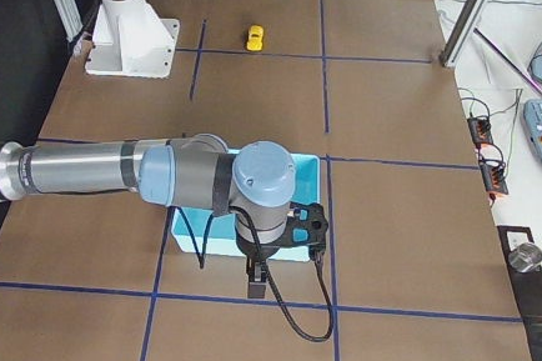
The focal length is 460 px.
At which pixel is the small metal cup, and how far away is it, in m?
(526, 256), 1.088 m
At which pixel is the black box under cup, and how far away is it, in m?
(532, 295), 1.060 m
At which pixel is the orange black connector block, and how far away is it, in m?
(493, 173), 1.286 m
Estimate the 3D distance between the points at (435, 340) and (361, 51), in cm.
89.7
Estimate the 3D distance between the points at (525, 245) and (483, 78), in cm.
68.8
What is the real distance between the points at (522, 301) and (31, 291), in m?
1.106
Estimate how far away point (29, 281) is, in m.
1.041
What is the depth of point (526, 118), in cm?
143.8
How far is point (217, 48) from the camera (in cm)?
149.3
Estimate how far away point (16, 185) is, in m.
0.722
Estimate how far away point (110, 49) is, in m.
1.457
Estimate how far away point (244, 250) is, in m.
0.687
